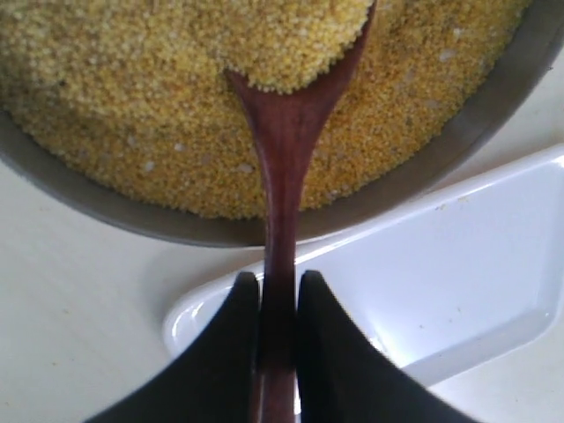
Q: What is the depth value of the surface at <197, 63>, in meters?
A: About 0.112 meters.
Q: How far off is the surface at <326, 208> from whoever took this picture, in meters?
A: About 0.144 meters.
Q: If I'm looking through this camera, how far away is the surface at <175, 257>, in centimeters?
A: About 20.9 centimeters.
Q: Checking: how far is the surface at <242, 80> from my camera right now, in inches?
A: About 4.2 inches.
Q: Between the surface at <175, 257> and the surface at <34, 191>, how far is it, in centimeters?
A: About 6.7 centimeters.
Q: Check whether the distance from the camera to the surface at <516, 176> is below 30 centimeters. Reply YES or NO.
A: YES.
